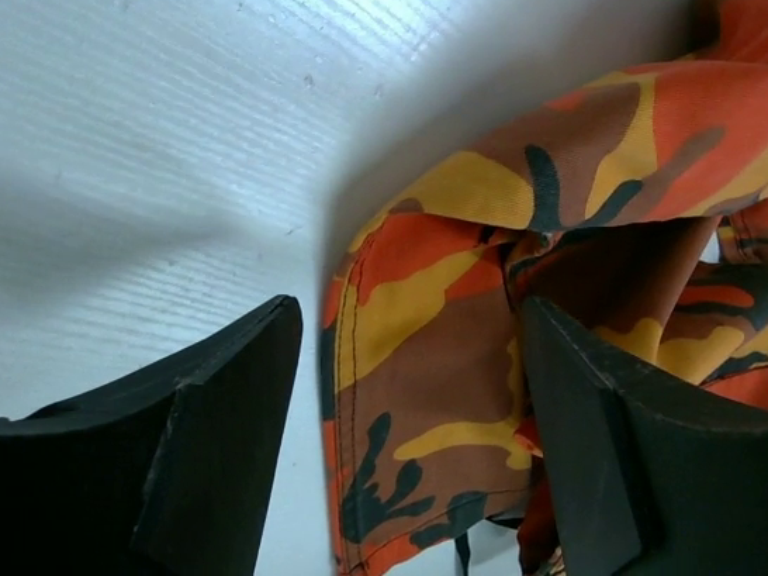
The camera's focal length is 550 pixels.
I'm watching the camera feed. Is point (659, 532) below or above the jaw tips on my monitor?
Point (659, 532) appears below the jaw tips in the image.
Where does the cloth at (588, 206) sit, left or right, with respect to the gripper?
Right, no doubt.
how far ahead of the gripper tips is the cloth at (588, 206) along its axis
3.8 cm.
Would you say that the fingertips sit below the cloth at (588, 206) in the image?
Yes.
